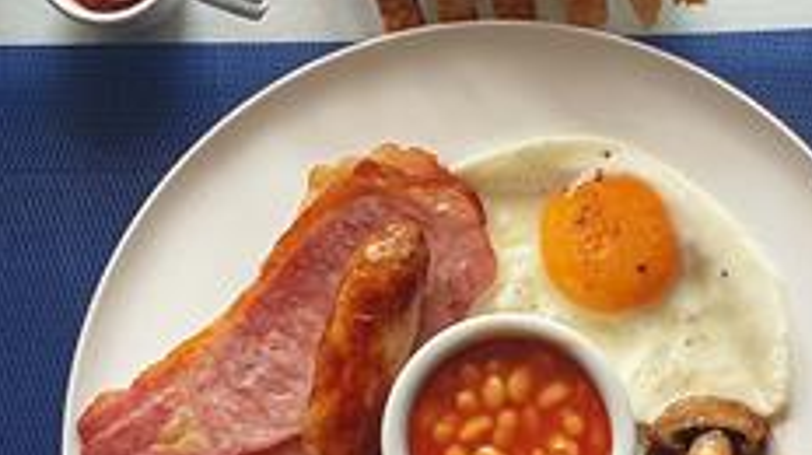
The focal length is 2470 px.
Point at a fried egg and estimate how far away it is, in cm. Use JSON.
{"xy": [635, 271], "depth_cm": 73.9}
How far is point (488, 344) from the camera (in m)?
0.722
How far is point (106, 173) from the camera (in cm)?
78.9
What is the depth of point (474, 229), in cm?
74.3
